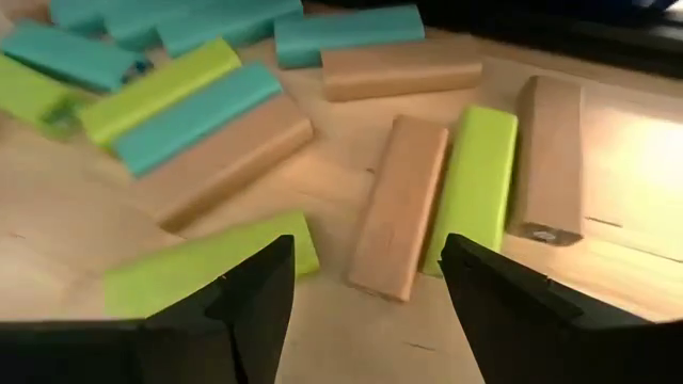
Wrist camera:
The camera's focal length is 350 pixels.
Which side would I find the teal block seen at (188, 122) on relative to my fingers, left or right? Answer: left
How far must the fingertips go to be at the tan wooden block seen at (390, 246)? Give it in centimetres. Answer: 1.5
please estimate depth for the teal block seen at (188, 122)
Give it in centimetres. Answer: 15.0
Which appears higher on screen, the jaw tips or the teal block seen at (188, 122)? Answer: the teal block seen at (188, 122)
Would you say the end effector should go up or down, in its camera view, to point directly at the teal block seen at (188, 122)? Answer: up
